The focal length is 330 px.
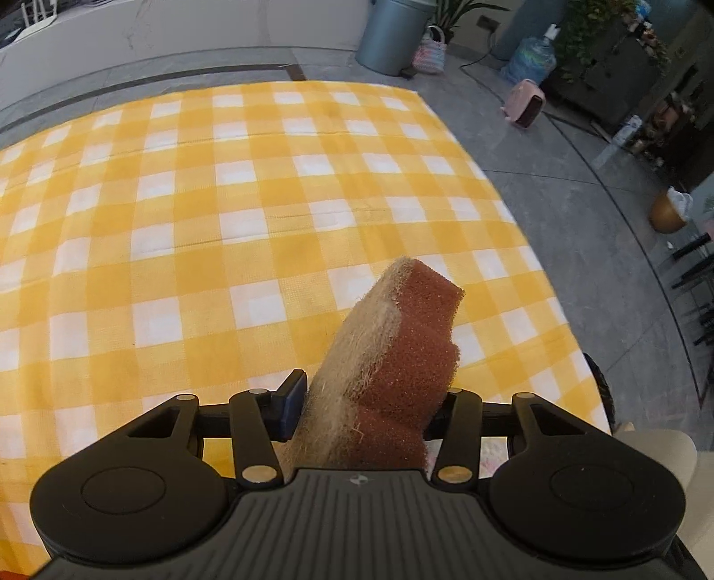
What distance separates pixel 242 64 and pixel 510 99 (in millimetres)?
1254

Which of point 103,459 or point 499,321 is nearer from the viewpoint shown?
point 103,459

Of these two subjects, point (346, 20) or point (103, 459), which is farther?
point (346, 20)

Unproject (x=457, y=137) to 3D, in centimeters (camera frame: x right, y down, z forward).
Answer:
(36.9, -59.8, 110.2)

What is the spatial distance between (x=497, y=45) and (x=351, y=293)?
2.400 meters

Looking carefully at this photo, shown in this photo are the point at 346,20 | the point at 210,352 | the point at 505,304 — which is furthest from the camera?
the point at 346,20

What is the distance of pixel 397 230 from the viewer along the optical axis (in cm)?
24.2

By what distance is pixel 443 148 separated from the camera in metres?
0.317

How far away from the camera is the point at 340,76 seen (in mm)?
1098

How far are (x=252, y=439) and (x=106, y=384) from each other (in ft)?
0.436

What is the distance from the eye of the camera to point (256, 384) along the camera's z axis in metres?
0.169

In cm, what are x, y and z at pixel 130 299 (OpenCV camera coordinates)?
(-13.6, 0.1, 16.4)

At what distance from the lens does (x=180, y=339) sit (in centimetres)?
16.6

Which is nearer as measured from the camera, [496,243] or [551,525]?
[551,525]

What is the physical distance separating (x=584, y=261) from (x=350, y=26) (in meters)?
1.381

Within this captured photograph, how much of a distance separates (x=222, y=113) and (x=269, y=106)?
47 mm

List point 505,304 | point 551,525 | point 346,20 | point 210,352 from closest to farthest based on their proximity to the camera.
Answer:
point 551,525 → point 210,352 → point 505,304 → point 346,20

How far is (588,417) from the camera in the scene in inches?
8.67

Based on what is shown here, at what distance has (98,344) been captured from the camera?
0.147 m

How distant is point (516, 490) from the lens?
0.052 m

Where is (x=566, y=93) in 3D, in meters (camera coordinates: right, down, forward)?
(1.513, -1.491, 1.730)

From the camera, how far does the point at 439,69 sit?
4.354 ft

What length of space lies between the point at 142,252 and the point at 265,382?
0.115 metres
